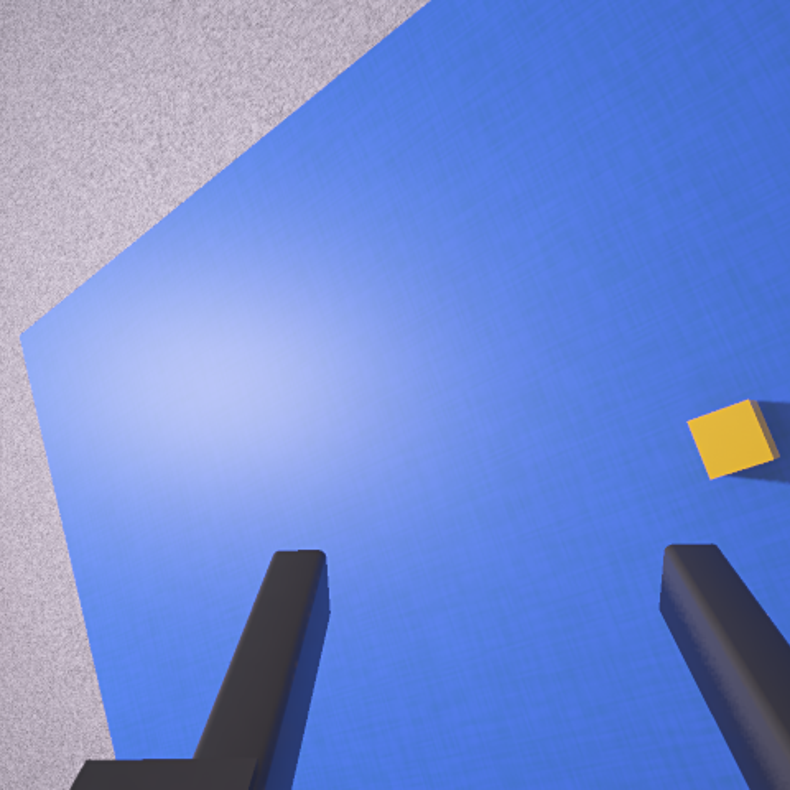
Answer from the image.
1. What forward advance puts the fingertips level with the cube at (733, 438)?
0.192 meters.
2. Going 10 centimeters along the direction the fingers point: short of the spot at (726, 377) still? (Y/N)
Y.
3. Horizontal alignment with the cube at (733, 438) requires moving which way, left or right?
Right.
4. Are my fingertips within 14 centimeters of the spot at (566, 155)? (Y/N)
N.
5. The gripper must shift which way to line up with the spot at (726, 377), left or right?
Right.
